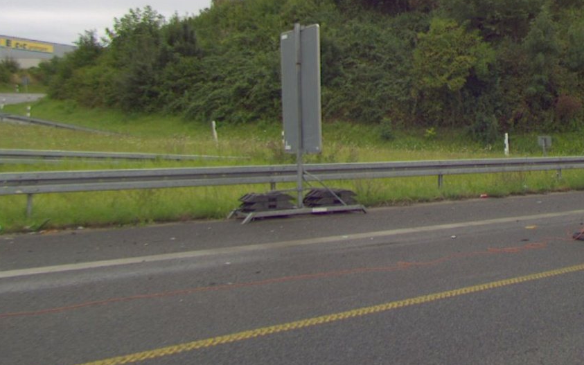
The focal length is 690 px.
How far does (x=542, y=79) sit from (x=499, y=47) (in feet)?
11.1

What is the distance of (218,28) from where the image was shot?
57.1 meters

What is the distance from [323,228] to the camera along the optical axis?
32.1 feet

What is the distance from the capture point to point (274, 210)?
11036 mm

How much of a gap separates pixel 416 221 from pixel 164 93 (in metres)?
40.8

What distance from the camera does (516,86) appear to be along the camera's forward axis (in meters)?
39.4

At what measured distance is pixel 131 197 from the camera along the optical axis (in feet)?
39.2

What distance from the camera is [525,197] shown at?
13.8 metres

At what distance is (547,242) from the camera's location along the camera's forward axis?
847 centimetres

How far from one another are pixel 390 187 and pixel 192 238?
6082 mm

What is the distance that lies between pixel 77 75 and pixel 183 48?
1301 centimetres

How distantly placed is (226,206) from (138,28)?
50.4 m

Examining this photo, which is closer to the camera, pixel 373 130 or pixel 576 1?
pixel 373 130

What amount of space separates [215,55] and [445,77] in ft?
63.7

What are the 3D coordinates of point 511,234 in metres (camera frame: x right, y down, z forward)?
(2.97, 0.69, 9.08)

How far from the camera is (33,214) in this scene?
10.9 m

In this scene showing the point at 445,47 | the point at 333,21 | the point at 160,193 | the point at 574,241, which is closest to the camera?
the point at 574,241

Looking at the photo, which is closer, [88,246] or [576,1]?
[88,246]

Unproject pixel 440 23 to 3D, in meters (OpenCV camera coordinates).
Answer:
(8.79, -9.09, 39.63)

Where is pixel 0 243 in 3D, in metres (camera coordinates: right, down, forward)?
(-3.52, 0.69, 9.28)

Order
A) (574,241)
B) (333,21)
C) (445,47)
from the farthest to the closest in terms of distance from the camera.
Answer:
(333,21) > (445,47) > (574,241)

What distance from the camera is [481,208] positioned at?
12.0 m

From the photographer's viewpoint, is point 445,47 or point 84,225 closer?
point 84,225
